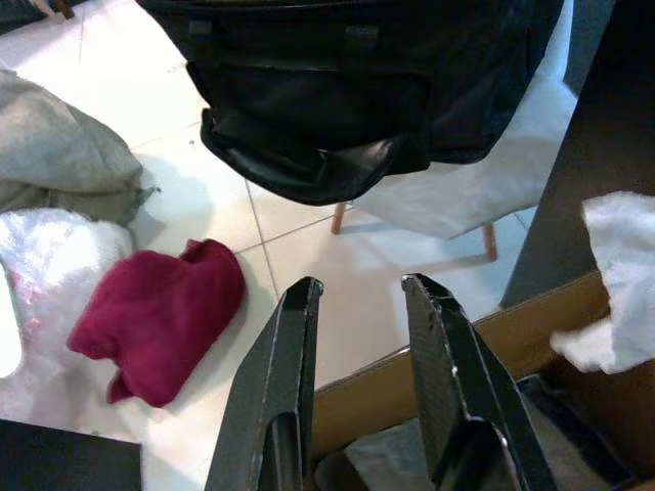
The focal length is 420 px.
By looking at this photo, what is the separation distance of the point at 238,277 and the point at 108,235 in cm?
28.8

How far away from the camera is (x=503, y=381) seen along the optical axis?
7.1 centimetres

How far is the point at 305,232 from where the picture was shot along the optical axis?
1.020 meters

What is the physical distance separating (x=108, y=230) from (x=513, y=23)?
2.789ft

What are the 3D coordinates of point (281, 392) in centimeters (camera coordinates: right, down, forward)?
(-0.8, 2.4, 6.7)

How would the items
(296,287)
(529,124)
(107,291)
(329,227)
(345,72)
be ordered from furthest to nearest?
(329,227) → (107,291) → (529,124) → (345,72) → (296,287)

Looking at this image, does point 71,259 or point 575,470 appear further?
point 71,259

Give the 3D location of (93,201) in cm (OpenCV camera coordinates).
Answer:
(-58.3, -10.3, 102.3)

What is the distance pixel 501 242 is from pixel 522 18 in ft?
1.881

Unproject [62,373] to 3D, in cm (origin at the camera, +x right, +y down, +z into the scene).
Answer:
(-53.6, 26.2, 83.1)

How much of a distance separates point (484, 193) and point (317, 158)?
0.269 m

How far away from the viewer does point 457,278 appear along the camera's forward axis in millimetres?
877

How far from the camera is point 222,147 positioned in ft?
1.835

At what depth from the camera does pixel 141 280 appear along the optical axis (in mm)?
808

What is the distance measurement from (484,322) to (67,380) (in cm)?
85.8

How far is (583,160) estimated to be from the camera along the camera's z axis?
0.436 meters

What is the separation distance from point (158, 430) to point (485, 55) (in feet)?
2.838

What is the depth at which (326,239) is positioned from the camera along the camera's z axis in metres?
0.996

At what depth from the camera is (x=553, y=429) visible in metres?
0.602

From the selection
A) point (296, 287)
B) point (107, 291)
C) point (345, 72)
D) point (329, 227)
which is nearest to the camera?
point (296, 287)

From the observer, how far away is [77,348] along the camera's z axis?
80.9 centimetres

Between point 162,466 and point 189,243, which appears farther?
point 189,243
